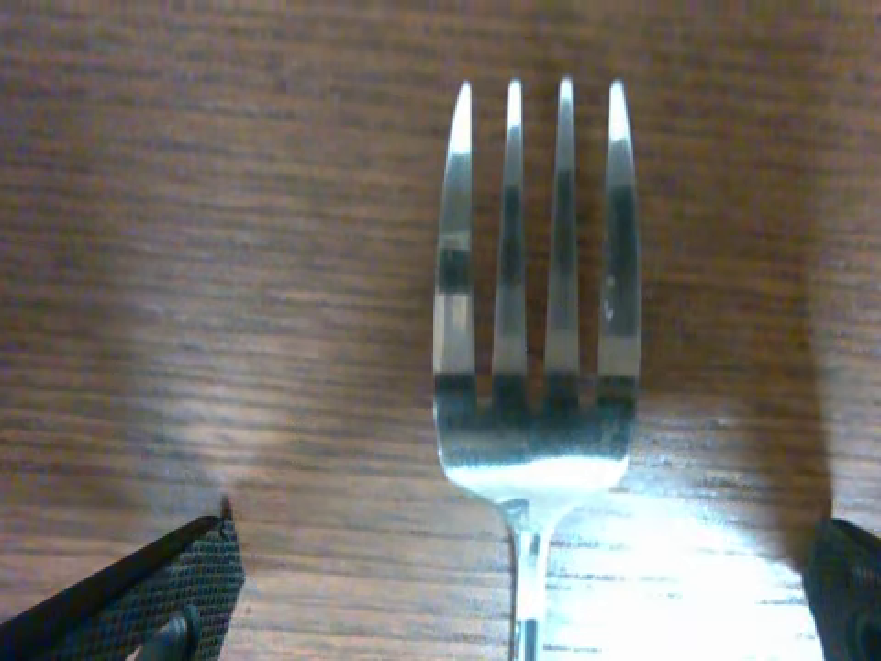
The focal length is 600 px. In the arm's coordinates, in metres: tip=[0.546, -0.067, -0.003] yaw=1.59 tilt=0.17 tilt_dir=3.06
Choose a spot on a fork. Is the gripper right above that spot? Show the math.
Fork: pixel (535, 458)
Spot straight below the gripper: (514, 542)
Gap right in the picture ≈ 0.003 m
Gap up in the picture ≈ 0.017 m
Picture right, in the arm's axes = (cos(yaw), sin(yaw)) = (cos(1.59), sin(1.59)) = (-0.019, 1.000)
Picture up, in the arm's axes = (-sin(yaw), cos(yaw)) = (-1.000, -0.019)
Move = gap right × picture right + gap up × picture up = 0.003 × (-0.019, 1.000) + 0.017 × (-1.000, -0.019) = (-0.017, 0.003) m
New position = tip + move = (0.546, -0.067) + (-0.017, 0.003) = (0.529, -0.064) m
Length of the move = √((-0.017)² + 0.003²) = 0.017 m
Lined up (within 0.02 m)? 0.017 < 0.02, so yes
